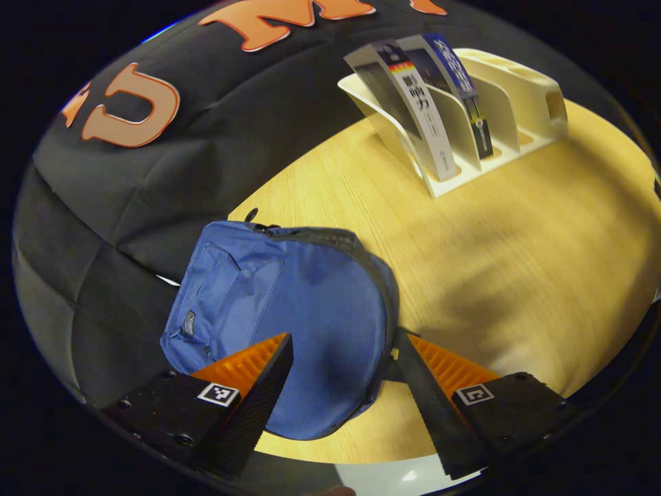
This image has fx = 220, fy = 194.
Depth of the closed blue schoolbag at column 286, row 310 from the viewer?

I'd estimate 25.0 cm.

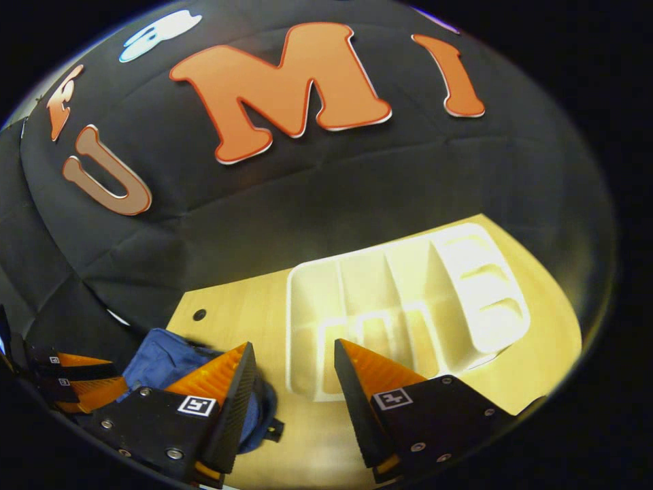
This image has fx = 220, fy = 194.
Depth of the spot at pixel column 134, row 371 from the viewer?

I'd estimate 27.3 cm.

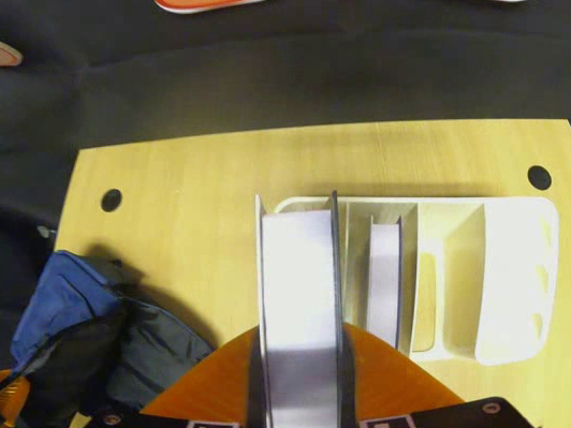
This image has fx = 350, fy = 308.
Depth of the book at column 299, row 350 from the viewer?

I'd estimate 13.8 cm.

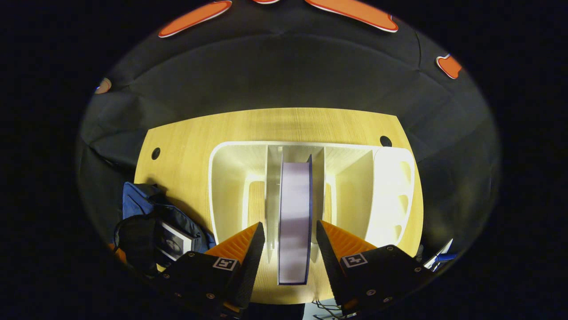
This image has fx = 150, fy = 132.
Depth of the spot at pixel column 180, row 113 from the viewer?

I'd estimate 36.3 cm.

